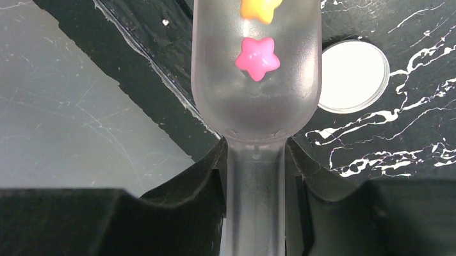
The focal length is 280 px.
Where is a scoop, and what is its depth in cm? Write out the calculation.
Pixel: (255, 77)
Opposite edges: (195, 102), (317, 102)
Span in pixels = 317 − 195 = 122 px
Actual span ≈ 5.2 cm
Depth = focal length × actual span ÷ span in pixels = 280 × 5.2 ÷ 122 = 11.9 cm
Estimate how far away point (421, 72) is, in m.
0.297
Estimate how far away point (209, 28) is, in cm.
11.3
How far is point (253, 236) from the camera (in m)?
0.111
